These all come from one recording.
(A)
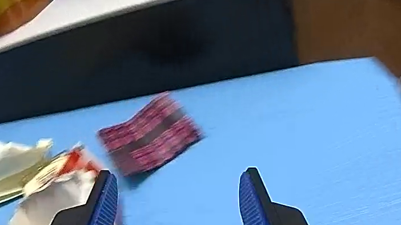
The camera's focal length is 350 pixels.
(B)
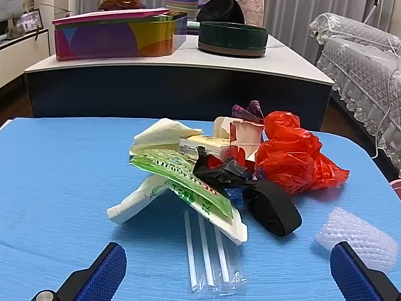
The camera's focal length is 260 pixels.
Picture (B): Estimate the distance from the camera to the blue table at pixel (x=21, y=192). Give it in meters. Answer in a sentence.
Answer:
The camera is 0.250 metres from the blue table at pixel (x=21, y=192).
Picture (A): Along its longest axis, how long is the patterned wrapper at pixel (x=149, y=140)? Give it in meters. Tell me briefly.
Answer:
About 0.073 metres.
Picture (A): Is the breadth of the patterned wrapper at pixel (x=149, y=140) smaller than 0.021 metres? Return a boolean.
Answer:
False
